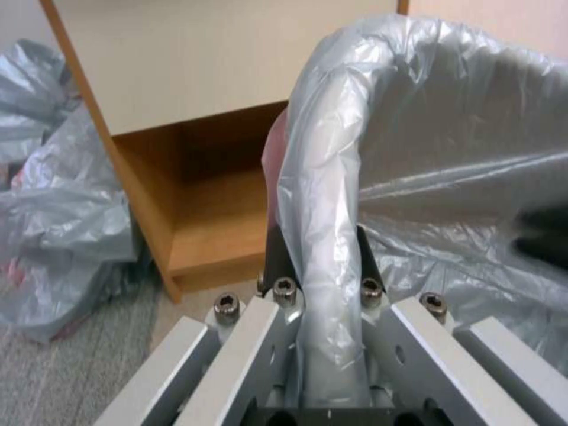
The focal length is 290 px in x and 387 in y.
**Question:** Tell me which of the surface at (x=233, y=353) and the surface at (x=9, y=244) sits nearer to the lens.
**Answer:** the surface at (x=233, y=353)

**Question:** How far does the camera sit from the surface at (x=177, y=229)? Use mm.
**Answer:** 548 mm

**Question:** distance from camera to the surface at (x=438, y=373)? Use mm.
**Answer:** 69 mm

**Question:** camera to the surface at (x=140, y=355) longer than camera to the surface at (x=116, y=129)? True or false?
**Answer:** true

